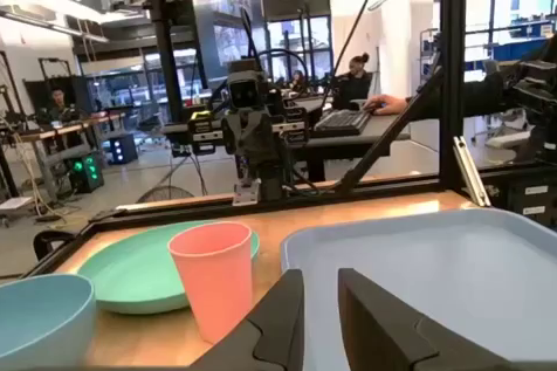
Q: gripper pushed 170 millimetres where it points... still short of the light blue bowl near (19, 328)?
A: yes
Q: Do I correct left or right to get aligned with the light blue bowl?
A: left
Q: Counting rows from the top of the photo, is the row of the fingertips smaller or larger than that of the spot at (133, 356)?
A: smaller
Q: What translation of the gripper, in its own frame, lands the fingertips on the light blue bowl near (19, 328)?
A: left: 282 millimetres; down: 187 millimetres; forward: 226 millimetres
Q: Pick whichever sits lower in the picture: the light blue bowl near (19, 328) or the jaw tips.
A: the light blue bowl near (19, 328)
